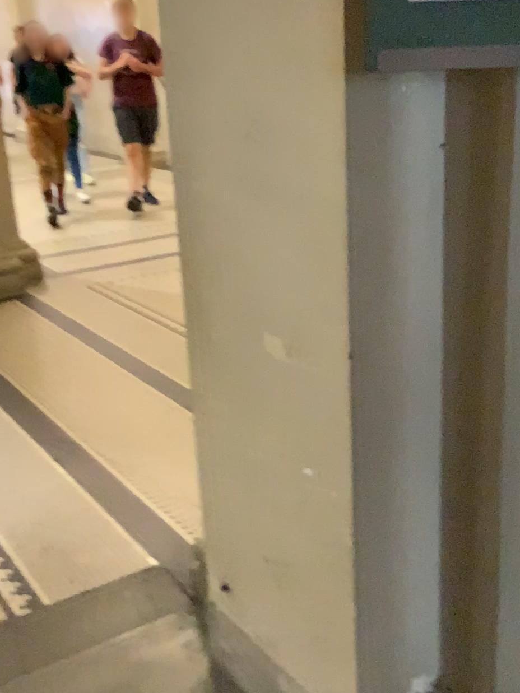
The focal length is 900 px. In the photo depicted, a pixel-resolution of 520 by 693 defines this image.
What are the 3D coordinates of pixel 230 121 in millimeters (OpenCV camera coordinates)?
(-52, -394, 1575)

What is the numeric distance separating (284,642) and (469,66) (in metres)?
1.22

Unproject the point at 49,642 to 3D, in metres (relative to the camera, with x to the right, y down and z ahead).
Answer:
(-0.55, 0.77, 2.33)

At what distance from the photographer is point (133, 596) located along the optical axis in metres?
2.49

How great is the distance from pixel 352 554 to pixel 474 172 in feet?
2.24

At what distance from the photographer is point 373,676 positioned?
1679 mm

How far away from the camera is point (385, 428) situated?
5.03ft

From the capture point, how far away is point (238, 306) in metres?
1.69

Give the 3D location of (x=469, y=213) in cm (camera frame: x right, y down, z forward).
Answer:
(32, -21, 140)

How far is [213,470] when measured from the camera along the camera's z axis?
1.94 metres

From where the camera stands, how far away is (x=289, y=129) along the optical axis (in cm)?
144

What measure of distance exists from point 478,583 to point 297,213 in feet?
2.35

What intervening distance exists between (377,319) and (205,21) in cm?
60

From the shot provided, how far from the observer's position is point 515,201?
136 cm

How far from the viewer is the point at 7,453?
3.38 metres

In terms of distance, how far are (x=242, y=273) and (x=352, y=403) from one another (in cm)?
34

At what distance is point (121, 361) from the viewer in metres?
4.32

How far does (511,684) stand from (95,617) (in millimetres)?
1234
